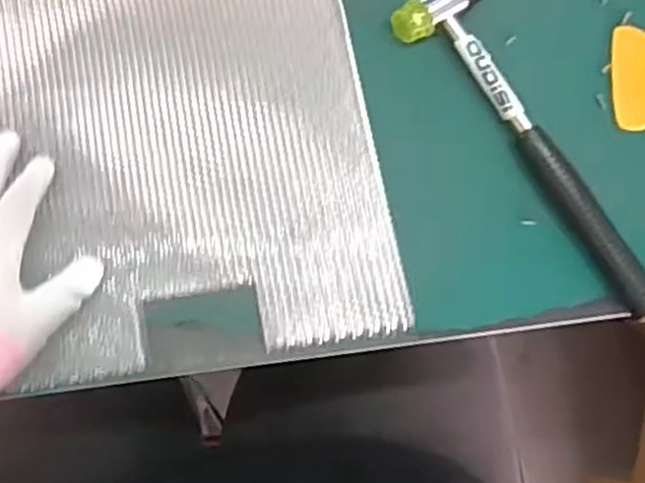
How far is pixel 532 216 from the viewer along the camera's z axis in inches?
19.85

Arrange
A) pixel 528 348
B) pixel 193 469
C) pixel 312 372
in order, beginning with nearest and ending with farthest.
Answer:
1. pixel 193 469
2. pixel 312 372
3. pixel 528 348

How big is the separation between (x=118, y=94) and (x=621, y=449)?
959mm

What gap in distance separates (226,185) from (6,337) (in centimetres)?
17.2

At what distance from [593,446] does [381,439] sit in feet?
2.380

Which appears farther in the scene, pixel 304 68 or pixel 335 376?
pixel 335 376

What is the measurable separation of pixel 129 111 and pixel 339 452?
11.68 inches

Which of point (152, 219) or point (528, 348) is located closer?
point (152, 219)

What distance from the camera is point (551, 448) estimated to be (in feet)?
4.107

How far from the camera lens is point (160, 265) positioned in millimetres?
456

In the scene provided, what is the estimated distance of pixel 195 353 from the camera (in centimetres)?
45.2

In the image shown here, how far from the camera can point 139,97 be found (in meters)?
0.480

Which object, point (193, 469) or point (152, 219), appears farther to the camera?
point (193, 469)

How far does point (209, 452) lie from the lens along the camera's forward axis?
1.905ft

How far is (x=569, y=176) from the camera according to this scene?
487 mm

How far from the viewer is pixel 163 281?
45.3 centimetres

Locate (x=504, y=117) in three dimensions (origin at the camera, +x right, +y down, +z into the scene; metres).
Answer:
(0.112, -0.080, 0.494)

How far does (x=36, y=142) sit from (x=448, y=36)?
0.280 metres

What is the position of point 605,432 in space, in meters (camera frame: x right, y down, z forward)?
(0.397, 0.274, 1.176)

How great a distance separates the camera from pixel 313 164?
481mm

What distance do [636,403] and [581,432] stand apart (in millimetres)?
109

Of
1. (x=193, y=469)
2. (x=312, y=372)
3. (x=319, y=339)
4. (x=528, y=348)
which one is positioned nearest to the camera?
(x=319, y=339)

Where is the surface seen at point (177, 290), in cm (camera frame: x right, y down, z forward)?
(-9.2, 3.0, 45.3)
